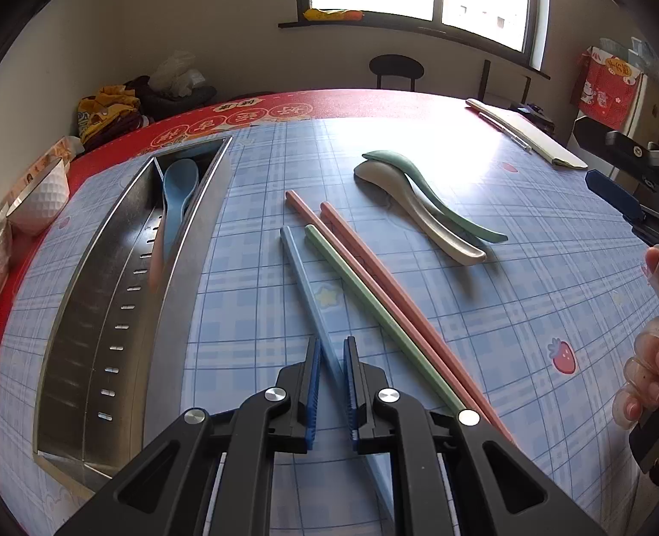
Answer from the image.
Estimate the distance from the camera to the blue chopstick at <304, 288>.
Answer:
15.3 cm
I want to know how far the green chopstick at <375, 313> is from the camera.
Answer:
14.1 cm
Compare the checked blue tablecloth at <482, 326> with the blue spoon at <178, 193>: which one is closer to the camera?
Answer:
The checked blue tablecloth
Depth estimate for the metal tray at <131, 300>, please.
Answer:
14.9 cm
How long would a straight line from the cream spoon at <418, 215> to the blue chopstick at <304, 288> be?
Answer:
10.1 cm
Relative to the camera, is the green spoon at <435, 198> nearer than the spot at pixel <457, 388>? True or false?
Answer:
False
I want to know how far the cream spoon at <418, 215> is from the camera.
Answer:
18.7 cm
is the spot at pixel <368, 375> closer than 5 cm to the camera
True or false?
Answer:
False
